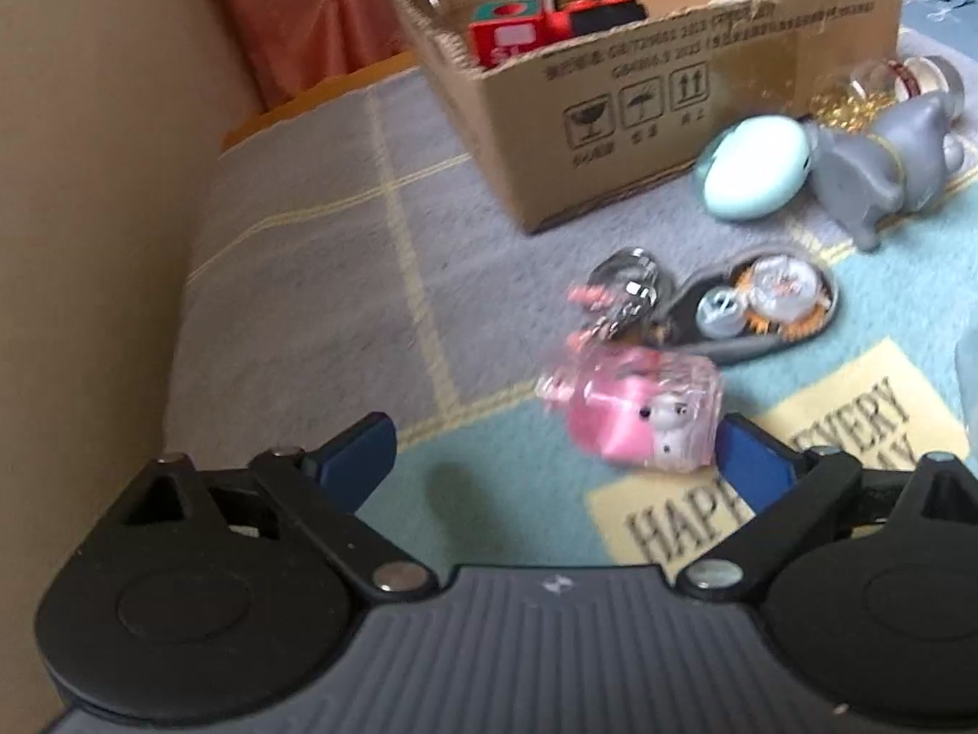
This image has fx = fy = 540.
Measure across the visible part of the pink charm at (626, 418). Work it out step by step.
Actual size ≈ 3.3 cm
Edges: (617, 464), (641, 347)
Size in pixels = √((641 - 617)² + (464 - 347)²) = 119 px
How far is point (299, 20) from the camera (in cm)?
64.9
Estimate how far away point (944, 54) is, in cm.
30.7
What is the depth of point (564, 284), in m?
0.206
